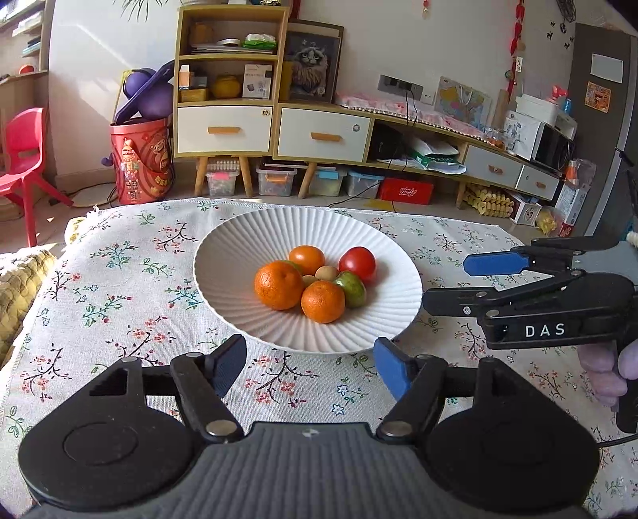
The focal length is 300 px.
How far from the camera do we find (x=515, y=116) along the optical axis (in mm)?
1282

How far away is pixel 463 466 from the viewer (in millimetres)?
43

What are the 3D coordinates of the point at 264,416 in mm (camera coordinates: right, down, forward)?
(-31, 97, 184)

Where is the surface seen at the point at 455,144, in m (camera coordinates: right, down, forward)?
(0.724, -0.639, 1.253)

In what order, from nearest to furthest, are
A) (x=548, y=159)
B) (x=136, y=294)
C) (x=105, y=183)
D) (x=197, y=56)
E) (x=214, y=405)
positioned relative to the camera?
(x=214, y=405), (x=136, y=294), (x=197, y=56), (x=105, y=183), (x=548, y=159)

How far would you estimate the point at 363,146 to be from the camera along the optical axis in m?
1.13

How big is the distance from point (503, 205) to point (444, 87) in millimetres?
760

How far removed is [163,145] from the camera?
100.8 centimetres

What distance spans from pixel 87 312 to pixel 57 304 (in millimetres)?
40

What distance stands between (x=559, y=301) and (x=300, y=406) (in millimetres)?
174

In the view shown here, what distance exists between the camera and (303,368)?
222 mm

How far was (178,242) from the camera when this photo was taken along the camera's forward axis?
322mm

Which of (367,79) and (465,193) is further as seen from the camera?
(465,193)

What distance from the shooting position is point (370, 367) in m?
0.23

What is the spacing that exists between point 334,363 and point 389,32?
149.4 centimetres

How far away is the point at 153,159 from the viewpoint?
3.259 feet

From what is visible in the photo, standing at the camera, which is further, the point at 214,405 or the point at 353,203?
the point at 353,203

